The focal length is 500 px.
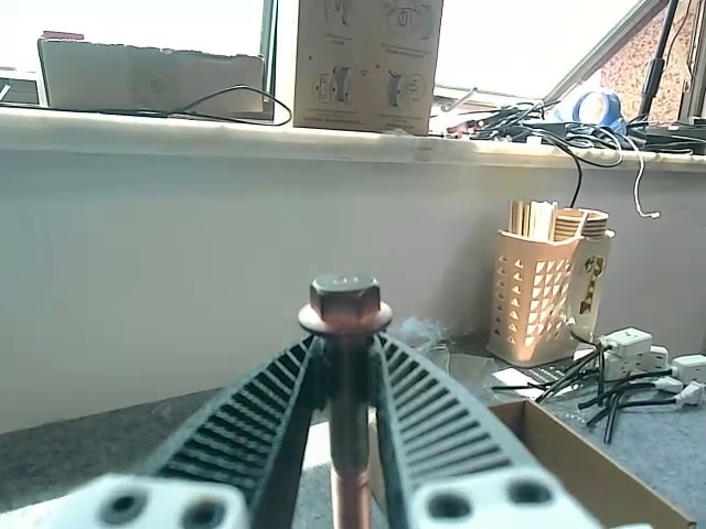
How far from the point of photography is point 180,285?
493 millimetres

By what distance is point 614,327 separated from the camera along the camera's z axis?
3.036ft

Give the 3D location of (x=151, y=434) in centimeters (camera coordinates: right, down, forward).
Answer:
(-18.1, 15.4, 44.9)

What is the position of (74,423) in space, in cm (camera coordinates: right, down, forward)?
(-25.7, 14.7, 46.0)

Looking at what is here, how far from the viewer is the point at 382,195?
0.603m

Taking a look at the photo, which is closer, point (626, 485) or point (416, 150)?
point (626, 485)

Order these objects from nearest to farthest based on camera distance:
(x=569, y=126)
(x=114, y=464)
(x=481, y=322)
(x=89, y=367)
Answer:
1. (x=114, y=464)
2. (x=89, y=367)
3. (x=481, y=322)
4. (x=569, y=126)

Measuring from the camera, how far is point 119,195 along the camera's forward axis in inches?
17.70

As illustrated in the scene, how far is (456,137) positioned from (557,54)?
95.1 centimetres

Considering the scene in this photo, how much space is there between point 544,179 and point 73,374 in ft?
2.173

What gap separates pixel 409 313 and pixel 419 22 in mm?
374

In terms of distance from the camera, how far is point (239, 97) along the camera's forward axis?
1.628ft

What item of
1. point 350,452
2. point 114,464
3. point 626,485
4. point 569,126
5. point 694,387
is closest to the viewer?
point 350,452

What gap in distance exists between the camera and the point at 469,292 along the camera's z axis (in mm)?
719

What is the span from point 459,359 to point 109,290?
0.405m

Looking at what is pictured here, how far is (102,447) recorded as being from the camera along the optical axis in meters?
0.427

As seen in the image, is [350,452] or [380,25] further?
[380,25]

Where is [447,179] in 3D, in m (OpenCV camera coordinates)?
(0.123, -0.111, 0.652)

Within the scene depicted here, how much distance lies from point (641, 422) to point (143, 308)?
0.508m

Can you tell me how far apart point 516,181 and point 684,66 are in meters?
0.834

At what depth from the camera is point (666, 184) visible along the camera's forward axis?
93.5cm

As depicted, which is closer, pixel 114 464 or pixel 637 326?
pixel 114 464

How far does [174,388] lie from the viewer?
509 mm
